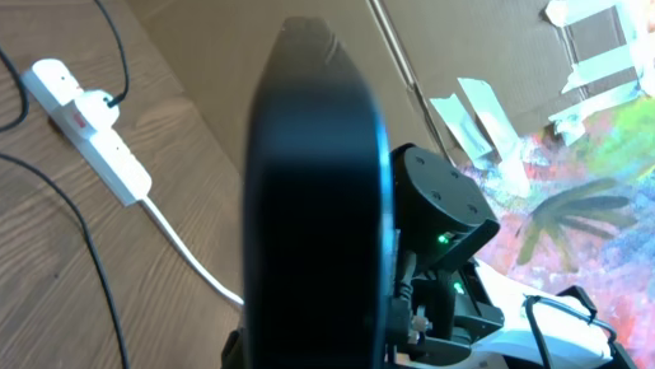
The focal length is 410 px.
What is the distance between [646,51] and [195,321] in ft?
3.258

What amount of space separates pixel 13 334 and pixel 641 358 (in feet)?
4.849

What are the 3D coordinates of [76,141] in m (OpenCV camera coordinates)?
(-0.316, -0.054, 0.502)

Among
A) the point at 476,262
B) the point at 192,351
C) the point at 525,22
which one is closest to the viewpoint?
the point at 192,351

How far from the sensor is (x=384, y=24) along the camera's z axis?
0.832 m

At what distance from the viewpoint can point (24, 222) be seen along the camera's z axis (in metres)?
0.397

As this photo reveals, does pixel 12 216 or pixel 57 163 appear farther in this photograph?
pixel 57 163

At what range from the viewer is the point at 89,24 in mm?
651

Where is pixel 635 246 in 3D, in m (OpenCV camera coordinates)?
(0.763, 0.153, 1.062)

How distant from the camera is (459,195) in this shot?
23.8cm

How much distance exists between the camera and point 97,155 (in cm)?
51.2

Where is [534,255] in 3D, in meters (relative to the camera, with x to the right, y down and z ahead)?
(0.522, 0.178, 1.070)

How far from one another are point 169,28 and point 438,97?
583mm

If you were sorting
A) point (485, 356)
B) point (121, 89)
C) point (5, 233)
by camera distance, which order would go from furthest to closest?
point (121, 89) > point (485, 356) > point (5, 233)

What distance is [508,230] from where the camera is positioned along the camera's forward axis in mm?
1044

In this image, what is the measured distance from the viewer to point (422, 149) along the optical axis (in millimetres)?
249

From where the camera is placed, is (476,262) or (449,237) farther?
(476,262)

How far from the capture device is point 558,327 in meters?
0.375

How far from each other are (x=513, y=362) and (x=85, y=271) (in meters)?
0.469

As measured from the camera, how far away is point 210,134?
91.0 centimetres

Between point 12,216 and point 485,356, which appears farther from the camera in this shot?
point 485,356

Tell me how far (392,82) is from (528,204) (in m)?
0.451

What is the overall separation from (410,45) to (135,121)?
550 millimetres
